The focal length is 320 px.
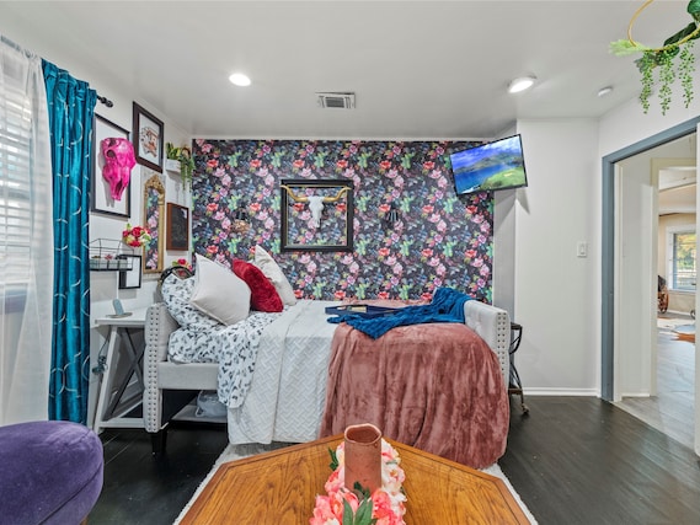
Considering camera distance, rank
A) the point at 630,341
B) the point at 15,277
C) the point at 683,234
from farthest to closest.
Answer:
the point at 683,234, the point at 630,341, the point at 15,277

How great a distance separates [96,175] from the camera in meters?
2.14

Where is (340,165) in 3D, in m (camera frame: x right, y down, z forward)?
(-0.10, -1.02, 3.32)

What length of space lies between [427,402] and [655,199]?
2.76 metres

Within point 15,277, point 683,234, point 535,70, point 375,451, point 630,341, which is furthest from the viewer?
point 683,234

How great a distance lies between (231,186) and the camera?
3.33 metres

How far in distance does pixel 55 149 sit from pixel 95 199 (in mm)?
399

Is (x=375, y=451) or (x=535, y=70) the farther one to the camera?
(x=535, y=70)

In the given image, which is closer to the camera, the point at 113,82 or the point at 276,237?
the point at 113,82

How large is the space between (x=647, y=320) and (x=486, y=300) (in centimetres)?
129

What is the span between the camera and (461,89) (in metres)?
2.35

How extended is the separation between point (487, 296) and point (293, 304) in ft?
6.57

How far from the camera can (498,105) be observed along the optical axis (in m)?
2.58

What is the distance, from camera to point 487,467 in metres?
1.71

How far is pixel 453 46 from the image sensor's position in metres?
1.85

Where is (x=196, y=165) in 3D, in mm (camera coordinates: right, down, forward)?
(-1604, -1016, 3341)

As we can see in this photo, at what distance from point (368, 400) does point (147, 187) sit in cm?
243

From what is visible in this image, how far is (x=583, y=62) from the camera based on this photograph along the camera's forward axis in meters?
2.00

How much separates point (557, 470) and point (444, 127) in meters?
2.77

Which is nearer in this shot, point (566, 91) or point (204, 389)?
point (204, 389)

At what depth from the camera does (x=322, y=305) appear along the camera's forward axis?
2910mm

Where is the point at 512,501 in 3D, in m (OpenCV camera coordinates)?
(0.45, 0.66, 0.87)

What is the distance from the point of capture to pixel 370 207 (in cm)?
334
